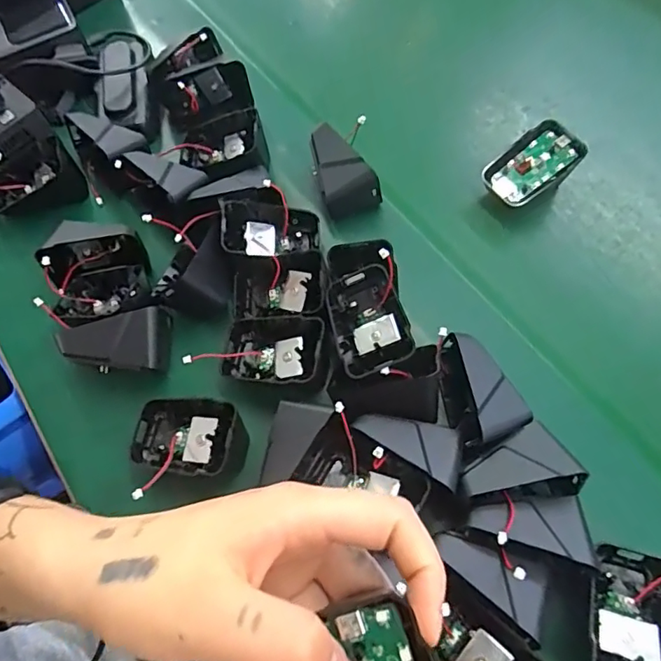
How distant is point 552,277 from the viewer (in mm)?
382

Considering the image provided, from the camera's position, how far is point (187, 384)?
35.2cm

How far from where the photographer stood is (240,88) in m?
0.438

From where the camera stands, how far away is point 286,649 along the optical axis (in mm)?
151

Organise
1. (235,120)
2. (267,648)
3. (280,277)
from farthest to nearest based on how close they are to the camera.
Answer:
(235,120)
(280,277)
(267,648)

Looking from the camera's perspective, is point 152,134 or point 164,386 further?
point 152,134

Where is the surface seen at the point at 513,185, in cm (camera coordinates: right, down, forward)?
(14.0, -11.1, 39.8)

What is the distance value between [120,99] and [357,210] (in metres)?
0.222

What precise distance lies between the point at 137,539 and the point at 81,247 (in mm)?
253

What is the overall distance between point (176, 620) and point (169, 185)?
0.299m

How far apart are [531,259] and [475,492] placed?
0.195 metres

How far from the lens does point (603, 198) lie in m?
0.415

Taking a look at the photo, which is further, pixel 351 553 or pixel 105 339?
pixel 105 339

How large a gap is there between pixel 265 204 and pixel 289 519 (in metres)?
0.256

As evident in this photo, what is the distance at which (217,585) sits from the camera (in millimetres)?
164

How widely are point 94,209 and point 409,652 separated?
0.391 meters

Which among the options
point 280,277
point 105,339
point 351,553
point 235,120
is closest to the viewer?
point 351,553

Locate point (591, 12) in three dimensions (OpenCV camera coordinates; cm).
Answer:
(36.1, -44.1, 72.2)

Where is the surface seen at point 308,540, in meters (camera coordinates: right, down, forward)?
(-0.008, 0.075, 0.186)

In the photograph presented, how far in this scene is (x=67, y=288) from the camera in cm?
37.5

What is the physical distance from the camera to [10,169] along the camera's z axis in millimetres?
415

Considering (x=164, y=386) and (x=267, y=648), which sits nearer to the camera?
(x=267, y=648)

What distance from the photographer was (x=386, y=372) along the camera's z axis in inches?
11.80
